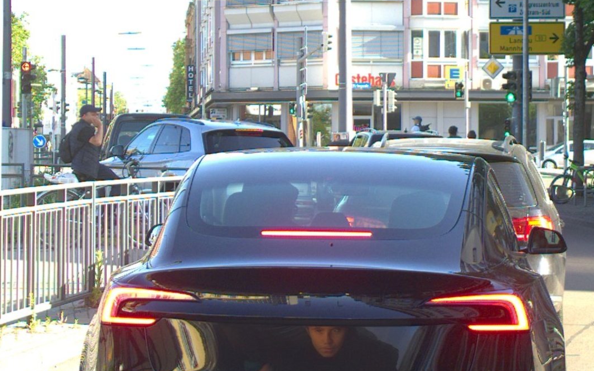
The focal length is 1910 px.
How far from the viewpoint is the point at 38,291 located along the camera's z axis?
12.9 metres

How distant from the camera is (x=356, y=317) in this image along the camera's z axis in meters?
6.59

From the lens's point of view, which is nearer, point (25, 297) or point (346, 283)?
point (346, 283)

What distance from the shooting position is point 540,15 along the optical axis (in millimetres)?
49051

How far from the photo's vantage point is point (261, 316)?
6.65 metres

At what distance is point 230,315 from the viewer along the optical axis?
649cm

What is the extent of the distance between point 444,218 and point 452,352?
2.49 feet

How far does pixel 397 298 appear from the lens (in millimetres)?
6577

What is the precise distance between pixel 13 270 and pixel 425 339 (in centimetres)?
637

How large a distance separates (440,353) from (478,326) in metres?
0.18

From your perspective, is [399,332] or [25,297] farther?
[25,297]

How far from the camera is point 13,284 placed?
12.4 metres

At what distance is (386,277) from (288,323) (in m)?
0.38

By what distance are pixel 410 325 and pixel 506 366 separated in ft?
1.17

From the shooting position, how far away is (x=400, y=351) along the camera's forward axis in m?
6.40

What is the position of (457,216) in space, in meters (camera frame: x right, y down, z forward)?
(0.56, 0.11, 6.71)

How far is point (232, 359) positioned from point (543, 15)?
42.9 metres

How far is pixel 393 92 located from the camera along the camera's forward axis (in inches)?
3007

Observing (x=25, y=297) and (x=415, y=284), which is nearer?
(x=415, y=284)

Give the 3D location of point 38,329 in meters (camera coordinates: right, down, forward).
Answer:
(-1.76, 0.98, 13.05)

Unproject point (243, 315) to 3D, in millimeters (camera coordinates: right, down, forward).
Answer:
(-180, 437, 6467)
